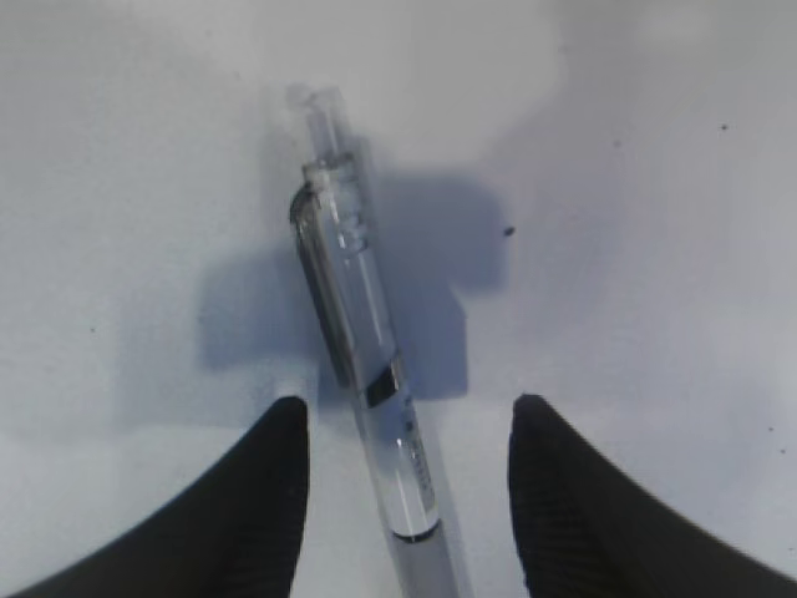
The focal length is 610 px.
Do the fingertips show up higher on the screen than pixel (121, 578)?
Yes.
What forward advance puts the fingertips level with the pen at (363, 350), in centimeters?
1.1cm more.
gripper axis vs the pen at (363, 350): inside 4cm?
yes
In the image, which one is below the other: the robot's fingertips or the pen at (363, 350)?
In the image, the robot's fingertips are below the pen at (363, 350).
